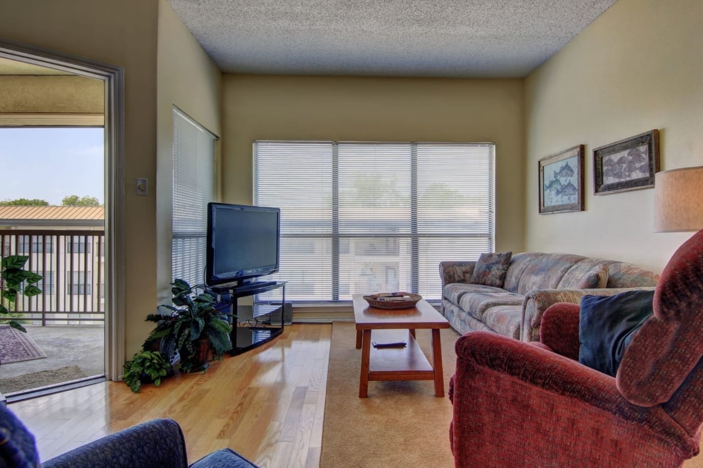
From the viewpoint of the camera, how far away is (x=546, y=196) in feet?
13.1

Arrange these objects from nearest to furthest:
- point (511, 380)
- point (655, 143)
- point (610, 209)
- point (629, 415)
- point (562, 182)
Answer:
point (629, 415), point (511, 380), point (655, 143), point (610, 209), point (562, 182)

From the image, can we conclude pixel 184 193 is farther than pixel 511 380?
Yes

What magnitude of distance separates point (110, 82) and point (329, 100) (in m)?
2.34

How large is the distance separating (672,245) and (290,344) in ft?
9.98

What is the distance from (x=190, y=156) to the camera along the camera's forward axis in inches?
139

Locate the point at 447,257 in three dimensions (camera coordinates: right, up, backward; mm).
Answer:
(1164, -285, -4547)

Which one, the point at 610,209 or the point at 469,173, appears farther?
the point at 469,173

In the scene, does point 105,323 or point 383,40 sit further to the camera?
point 383,40

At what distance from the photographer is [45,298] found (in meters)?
4.02

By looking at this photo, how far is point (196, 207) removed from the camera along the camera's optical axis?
367 cm

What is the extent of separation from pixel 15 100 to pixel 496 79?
5.39 meters

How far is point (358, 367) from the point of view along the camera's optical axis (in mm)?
2889

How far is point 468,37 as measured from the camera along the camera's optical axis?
349 cm

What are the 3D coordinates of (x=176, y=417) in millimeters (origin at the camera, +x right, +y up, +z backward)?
(-979, -1029, -2127)

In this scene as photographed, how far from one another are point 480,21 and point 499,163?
1764mm

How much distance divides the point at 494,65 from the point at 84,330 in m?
5.24

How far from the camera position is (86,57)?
2559 mm

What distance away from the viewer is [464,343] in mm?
1256

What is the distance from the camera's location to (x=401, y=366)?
8.10ft

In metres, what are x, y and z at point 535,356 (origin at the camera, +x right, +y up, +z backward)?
(0.56, -0.37, -1.14)

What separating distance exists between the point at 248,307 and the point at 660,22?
4.34 m

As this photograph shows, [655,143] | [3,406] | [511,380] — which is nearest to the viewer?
[3,406]
